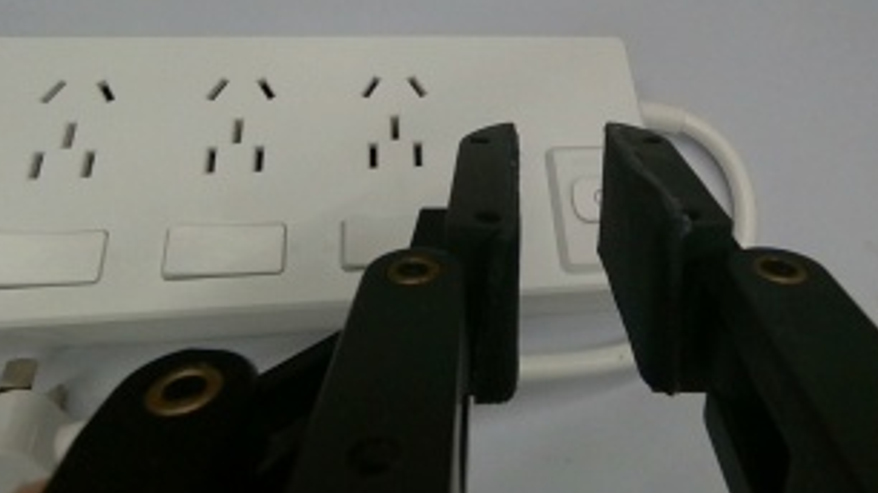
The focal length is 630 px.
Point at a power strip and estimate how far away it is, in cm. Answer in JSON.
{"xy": [173, 182], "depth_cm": 16.7}
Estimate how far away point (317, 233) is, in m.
0.166
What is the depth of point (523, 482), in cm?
16.8
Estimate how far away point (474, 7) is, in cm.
23.8
